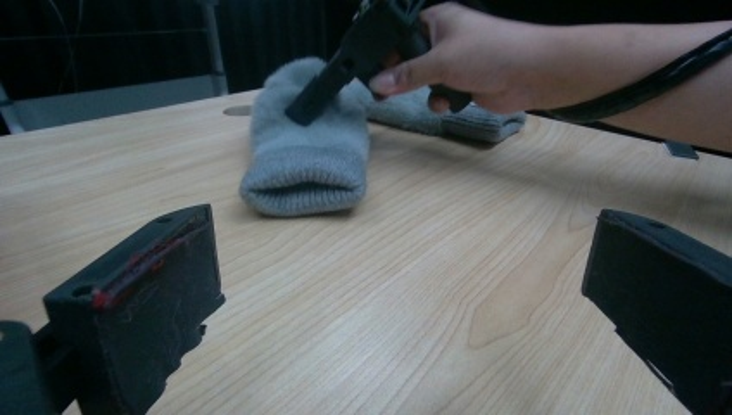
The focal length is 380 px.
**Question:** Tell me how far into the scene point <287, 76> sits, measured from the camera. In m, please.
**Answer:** 0.318m.

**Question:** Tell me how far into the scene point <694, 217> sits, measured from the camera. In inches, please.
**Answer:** 10.1in.

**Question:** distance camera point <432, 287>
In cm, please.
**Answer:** 19.2cm.

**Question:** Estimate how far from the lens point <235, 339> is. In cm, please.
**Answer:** 16.1cm.

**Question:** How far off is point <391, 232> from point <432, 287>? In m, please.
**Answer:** 0.054m.

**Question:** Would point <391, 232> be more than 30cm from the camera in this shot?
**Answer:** No.

